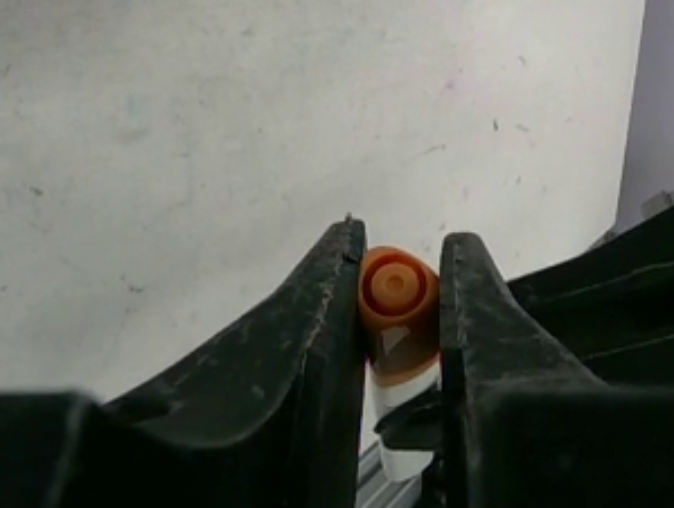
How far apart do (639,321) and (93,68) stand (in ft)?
0.581

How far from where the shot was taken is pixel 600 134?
682 millimetres

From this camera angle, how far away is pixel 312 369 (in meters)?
0.089

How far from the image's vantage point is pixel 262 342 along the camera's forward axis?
0.097m

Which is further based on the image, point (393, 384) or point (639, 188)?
point (639, 188)

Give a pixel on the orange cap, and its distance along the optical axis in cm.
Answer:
(393,301), 12.9 cm

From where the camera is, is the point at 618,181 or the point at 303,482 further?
the point at 618,181

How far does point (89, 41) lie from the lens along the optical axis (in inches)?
10.34

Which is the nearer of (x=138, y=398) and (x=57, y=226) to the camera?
(x=138, y=398)

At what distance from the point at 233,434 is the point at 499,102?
0.465 m

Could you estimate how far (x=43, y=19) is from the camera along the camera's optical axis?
0.248 meters

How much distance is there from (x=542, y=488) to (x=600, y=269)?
0.446ft

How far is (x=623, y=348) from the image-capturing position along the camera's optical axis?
16.0 centimetres

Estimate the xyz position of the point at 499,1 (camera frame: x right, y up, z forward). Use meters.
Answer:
(0.090, 0.140, 0.473)

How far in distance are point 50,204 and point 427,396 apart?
156 millimetres

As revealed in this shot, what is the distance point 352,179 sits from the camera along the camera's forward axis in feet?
1.322

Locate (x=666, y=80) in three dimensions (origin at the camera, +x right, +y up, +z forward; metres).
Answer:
(0.295, 0.155, 0.757)

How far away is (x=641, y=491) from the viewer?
0.106 feet
